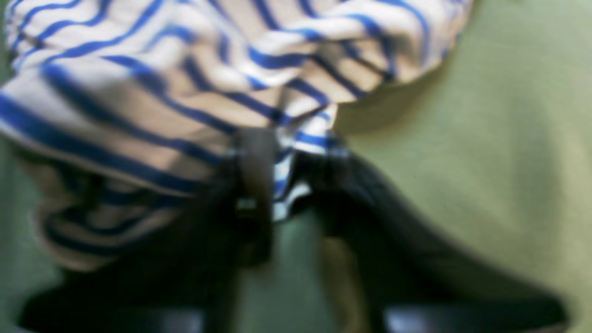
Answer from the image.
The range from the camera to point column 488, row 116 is 5 inches.
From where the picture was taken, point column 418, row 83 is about 5 inches away.
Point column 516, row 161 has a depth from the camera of 5 inches.
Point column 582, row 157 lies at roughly 5 inches from the camera.
